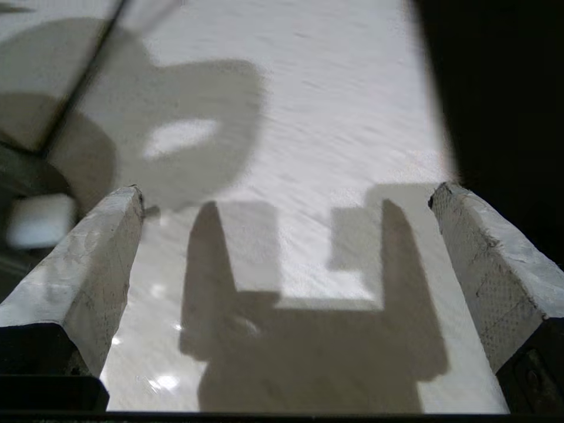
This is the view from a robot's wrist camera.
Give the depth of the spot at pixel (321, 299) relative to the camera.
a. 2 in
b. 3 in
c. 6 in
c
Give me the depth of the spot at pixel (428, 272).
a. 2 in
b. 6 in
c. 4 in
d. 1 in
b
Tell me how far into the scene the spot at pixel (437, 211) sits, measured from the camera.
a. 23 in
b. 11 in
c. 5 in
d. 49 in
c
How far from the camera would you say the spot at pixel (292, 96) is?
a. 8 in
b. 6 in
a
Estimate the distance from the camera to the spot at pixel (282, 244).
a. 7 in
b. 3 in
a
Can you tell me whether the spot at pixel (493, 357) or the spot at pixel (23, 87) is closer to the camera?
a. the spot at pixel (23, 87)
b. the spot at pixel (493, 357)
b
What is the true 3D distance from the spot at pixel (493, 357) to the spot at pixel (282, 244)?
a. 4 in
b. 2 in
a
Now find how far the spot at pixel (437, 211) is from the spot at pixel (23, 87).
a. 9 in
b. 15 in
a
